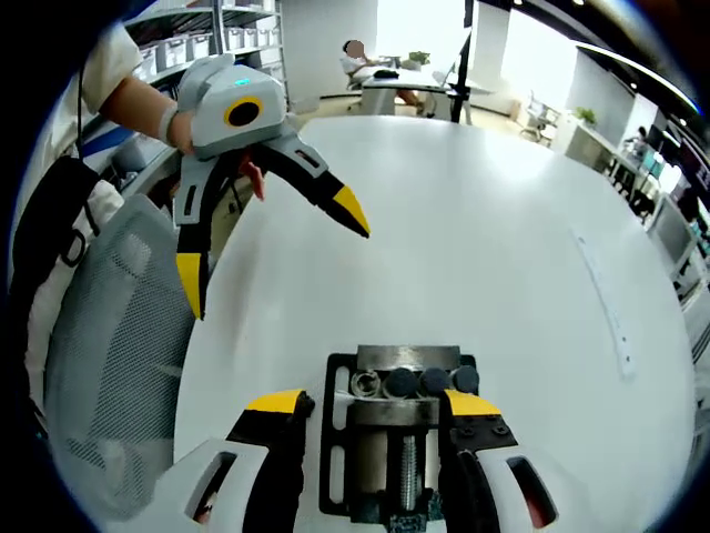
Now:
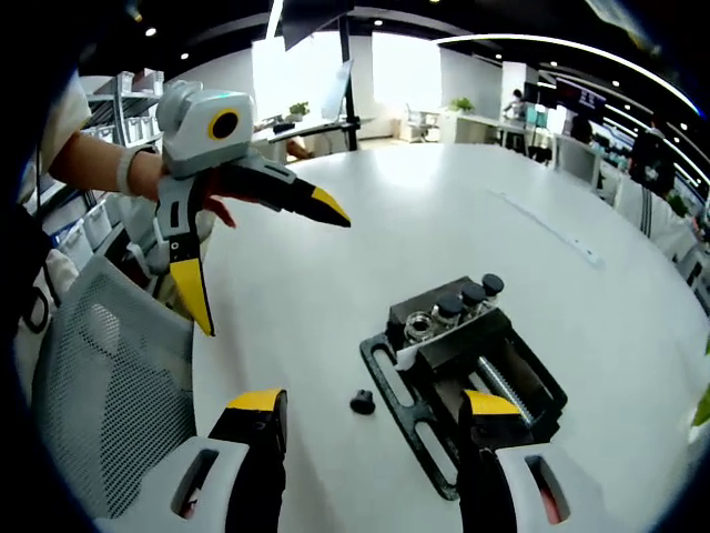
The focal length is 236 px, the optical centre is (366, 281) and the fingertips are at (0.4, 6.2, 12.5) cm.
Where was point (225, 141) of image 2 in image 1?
[245, 128]
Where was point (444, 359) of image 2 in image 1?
[371, 422]
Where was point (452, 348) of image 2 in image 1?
[382, 417]
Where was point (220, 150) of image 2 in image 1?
[240, 135]
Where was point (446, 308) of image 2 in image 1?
[395, 386]
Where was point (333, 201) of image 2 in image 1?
[357, 207]
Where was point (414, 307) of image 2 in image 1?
[380, 357]
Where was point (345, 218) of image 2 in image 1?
[365, 229]
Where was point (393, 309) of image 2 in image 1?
[362, 348]
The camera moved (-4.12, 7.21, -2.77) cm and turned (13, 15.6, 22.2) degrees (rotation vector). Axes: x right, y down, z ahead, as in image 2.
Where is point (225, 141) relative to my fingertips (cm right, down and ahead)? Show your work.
Same point in image 1: (245, 128)
Lens distortion: too large to triangulate
Estimated depth ≈ 13.6 cm
Right of the camera ≈ -11.0 cm
Down from the camera ≈ -11.0 cm
From the fingertips = (right, down, depth) - fingertips = (-11.0, -11.0, 13.6) - (0.4, 6.2, 12.5) = (-11.4, -17.2, 1.1) cm
Is that point where the fingertips would close? no
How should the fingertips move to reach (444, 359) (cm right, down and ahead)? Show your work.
Same point in image 1: (371, 422)
Lens distortion: too large to triangulate
Estimated depth ≈ 14.4 cm
Right of the camera ≈ 5.1 cm
Down from the camera ≈ 5.1 cm
From the fingertips = (right, down, depth) - fingertips = (5.1, 5.1, 14.4) - (0.4, 6.2, 12.5) = (4.7, -1.1, 1.9) cm
Is that point where the fingertips would close? no
